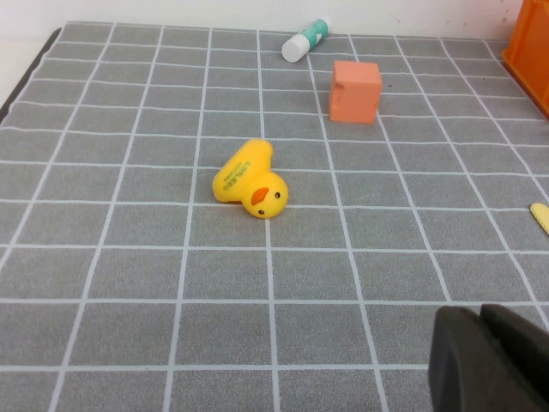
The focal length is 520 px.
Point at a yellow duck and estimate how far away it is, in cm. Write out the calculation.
Location: (246, 180)
Edge pixels: (230, 159), (283, 207)
Apparent size = √((283 - 230)² + (207 - 159)²) = 72 px
Real size ≈ 4.4 cm
Depth = focal length × real size / apparent size = 520 × 4.4 / 72 = 31.8 cm
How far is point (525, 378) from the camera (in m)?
0.085
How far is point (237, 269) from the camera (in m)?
0.297
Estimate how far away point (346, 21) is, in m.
0.562
